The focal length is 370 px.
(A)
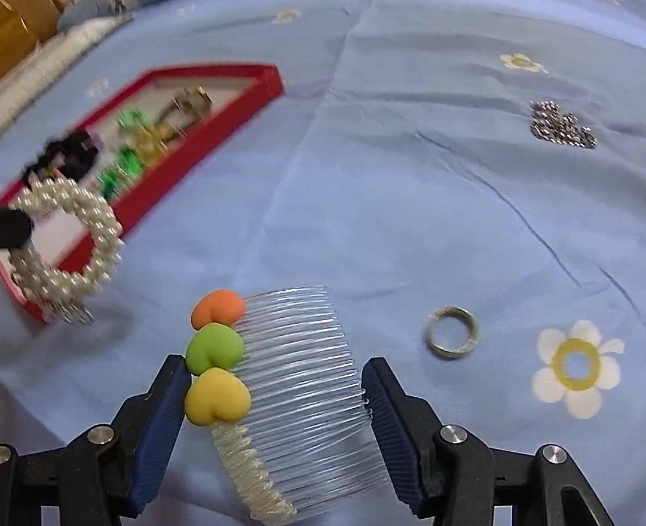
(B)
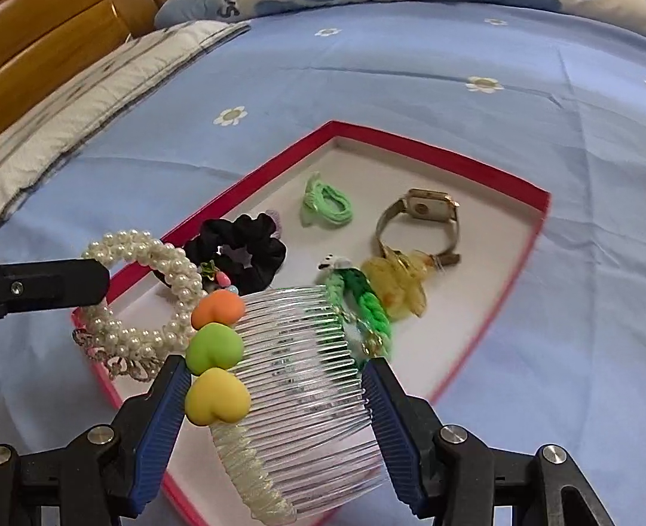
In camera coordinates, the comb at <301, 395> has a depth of 10.5 centimeters.
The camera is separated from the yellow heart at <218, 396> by 9.6 centimeters.
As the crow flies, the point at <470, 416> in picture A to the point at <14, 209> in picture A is 20.9 centimeters.
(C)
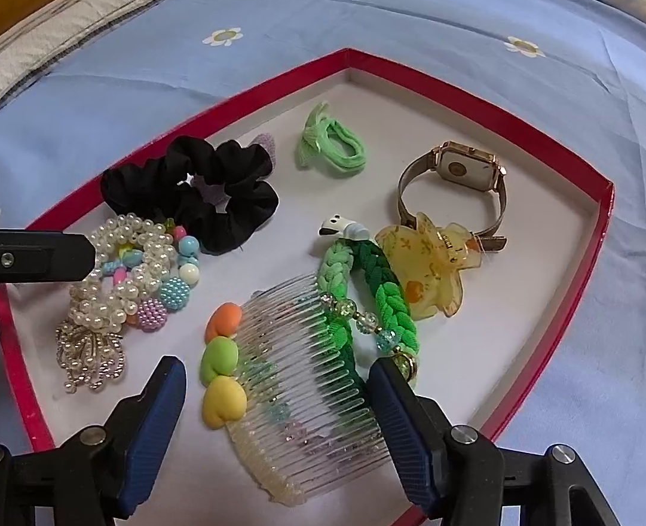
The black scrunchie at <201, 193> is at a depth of 16.1 centimeters.
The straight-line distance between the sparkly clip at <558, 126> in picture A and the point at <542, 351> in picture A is 18.9 centimeters.
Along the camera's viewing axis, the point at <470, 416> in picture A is 12.9 centimeters out.
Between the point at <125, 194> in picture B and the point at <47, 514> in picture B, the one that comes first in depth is the point at <47, 514> in picture B.
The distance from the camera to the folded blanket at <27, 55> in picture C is 34.3 centimeters.
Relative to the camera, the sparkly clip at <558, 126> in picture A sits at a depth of 22.8 centimeters.
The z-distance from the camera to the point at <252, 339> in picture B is 11.2 centimeters.
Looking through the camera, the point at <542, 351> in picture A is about 13.8 centimeters away.
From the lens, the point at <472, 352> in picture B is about 18.8 centimeters away.
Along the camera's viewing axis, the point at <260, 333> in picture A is 11.4 centimeters out.
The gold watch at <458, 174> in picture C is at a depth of 18.6 centimeters.
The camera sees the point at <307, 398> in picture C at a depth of 11.9 centimeters.
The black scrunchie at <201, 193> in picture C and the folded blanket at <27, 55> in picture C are 49.2 centimeters apart.
